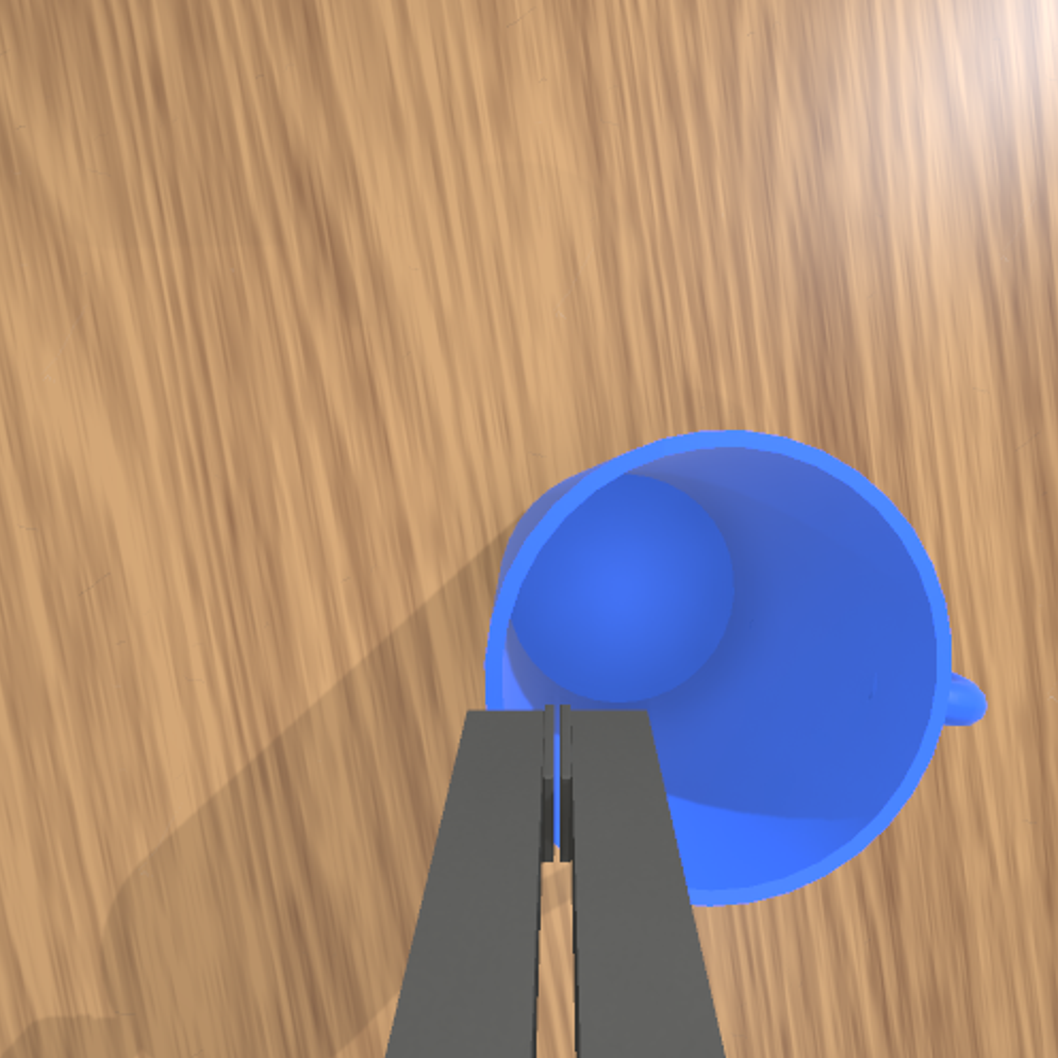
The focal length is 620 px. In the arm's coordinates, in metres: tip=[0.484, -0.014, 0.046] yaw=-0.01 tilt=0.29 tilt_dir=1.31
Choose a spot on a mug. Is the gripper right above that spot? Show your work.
Mug: at (737, 646)
Going straight down, the gripper lands at: (532, 611)
Gap right in the picture ≈ 0.068 m
Gap up in the picture ≈ -0.010 m
Picture right, in the arm's axes = (cos(yaw), sin(yaw)) = (cos(-0.01), sin(-0.01)) = (1.000, -0.010)
Picture up, in the arm's axes = (-sin(yaw), cos(yaw)) = (0.010, 1.000)
Move = gap right × picture right + gap up × picture up = 0.068 × (1.000, -0.010) + (-0.010) × (0.010, 1.000) = (0.068, -0.011) m
Goal = tip + move = (0.484, -0.014) + (0.068, -0.011) = (0.552, -0.025) m
Length of the move = √(0.068² + (-0.011)²) = 0.069 m
Lined up (within 0.02 m)? 0.069 ≥ 0.02, so no
